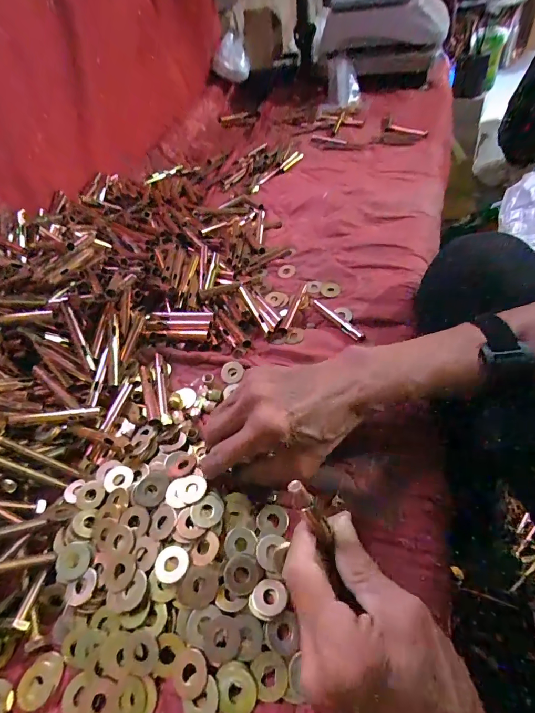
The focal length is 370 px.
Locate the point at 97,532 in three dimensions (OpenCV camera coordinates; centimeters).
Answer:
(-13.6, 14.1, 29.6)

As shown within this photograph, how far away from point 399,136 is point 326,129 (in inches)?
6.53

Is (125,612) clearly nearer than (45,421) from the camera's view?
Yes

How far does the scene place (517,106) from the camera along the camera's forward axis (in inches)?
50.05

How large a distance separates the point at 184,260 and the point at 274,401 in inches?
12.38

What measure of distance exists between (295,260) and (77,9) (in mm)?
526

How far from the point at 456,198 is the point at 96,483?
157.4 centimetres

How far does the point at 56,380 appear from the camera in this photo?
397 millimetres

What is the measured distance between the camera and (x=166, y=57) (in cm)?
75.9

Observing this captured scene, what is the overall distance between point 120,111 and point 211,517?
0.744m

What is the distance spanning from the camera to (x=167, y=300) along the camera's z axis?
464 millimetres

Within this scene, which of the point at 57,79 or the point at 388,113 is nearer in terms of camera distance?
the point at 57,79

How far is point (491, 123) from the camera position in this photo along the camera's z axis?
1628 millimetres

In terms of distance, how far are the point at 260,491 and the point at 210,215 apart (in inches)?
19.34

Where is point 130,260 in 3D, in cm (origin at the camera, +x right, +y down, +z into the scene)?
(-17.7, -12.4, 47.8)

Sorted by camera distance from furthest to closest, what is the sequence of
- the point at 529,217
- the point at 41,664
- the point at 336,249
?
1. the point at 529,217
2. the point at 336,249
3. the point at 41,664

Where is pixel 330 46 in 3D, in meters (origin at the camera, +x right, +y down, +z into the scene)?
(0.152, -0.752, 0.900)

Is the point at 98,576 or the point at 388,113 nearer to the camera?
the point at 98,576

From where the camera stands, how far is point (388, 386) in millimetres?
294

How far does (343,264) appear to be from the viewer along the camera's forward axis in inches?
19.90

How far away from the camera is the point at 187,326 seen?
443mm

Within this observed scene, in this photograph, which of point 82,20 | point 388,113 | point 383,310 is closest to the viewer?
point 383,310

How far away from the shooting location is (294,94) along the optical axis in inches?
43.46
